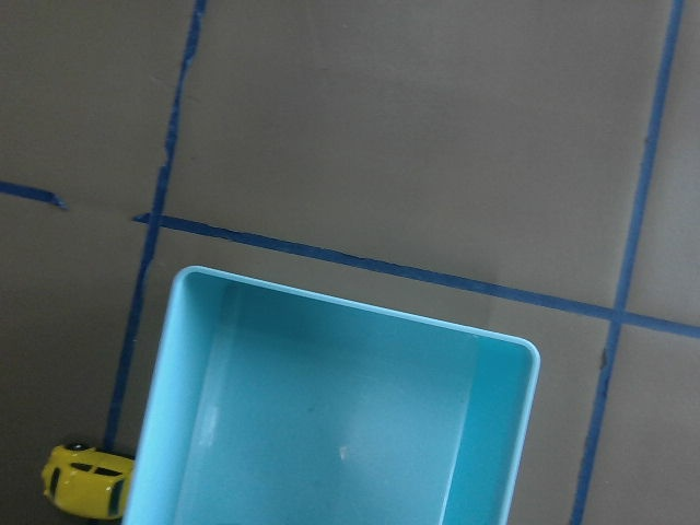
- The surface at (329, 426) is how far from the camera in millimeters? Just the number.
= 434
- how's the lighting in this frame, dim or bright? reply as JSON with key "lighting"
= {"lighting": "dim"}
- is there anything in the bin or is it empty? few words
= Looks empty
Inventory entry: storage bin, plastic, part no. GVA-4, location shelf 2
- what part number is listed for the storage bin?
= The storage bin's part number is GVA-4.
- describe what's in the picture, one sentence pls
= An empty light blue open-top bin sits on a grey-brown surface marked with blue tape lines, with a yellow toy car beside it at the lower left.
